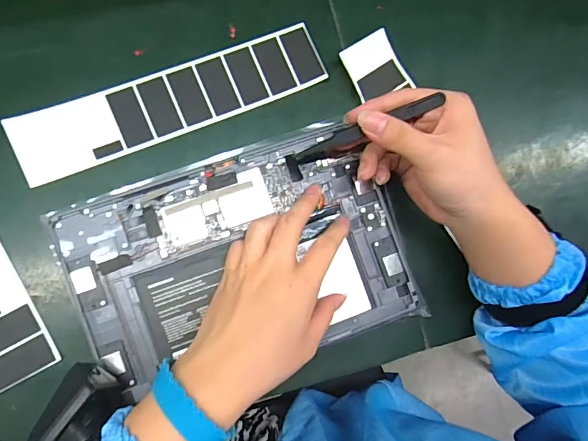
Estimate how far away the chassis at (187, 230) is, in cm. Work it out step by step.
Edges: (79, 314), (393, 212)
True size ≈ 26.8 cm
Size in the image = sqrt((393 - 79)^2 + (314 - 212)^2) = 330 px
Focal length ≈ 400 px
Distance from the camera = focal length * true size / size in the image = 400 * 26.8 / 330 = 32.5 cm
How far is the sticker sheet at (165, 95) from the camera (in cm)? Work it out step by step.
Edges: (15, 154), (317, 53)
True size ≈ 27.4 cm
Size in the image = sqrt((317 - 15)^2 + (154 - 53)^2) = 318 px
Distance from the camera = focal length * true size / size in the image = 400 * 27.4 / 318 = 34.5 cm
